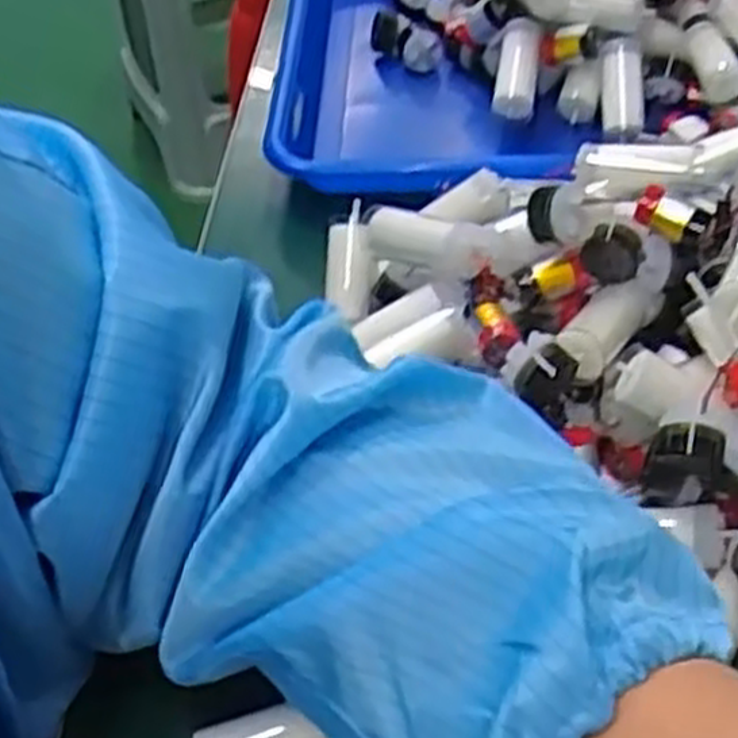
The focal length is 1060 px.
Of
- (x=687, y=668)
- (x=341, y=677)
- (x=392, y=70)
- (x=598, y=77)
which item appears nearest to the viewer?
(x=687, y=668)

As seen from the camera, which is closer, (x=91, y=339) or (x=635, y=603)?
(x=635, y=603)

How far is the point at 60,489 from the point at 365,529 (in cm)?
7.6

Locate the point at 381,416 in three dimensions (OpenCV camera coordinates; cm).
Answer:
(0.4, 1.4, 31.0)

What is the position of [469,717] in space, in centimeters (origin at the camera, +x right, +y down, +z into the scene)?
(2.4, 8.2, 24.3)

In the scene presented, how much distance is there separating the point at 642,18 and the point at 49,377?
40.1cm

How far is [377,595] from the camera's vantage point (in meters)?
0.26

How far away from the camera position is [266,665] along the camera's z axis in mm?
303

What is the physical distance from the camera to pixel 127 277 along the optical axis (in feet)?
0.92

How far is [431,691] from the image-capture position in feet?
0.82

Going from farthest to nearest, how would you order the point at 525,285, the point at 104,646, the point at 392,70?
the point at 392,70 > the point at 525,285 > the point at 104,646

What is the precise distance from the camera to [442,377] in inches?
12.53

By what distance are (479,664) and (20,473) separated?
119 mm

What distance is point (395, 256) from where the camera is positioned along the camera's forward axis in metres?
0.43

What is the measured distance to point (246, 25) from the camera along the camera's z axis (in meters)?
1.52

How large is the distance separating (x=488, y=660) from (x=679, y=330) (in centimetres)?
20.5

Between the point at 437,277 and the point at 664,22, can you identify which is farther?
the point at 664,22

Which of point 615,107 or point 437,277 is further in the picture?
point 615,107

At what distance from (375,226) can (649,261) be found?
0.11 m

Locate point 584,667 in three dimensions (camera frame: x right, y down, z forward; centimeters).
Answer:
(4.6, 6.3, 21.9)

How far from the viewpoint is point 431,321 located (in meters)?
0.41

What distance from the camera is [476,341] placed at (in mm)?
377

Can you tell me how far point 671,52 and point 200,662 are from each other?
407 millimetres
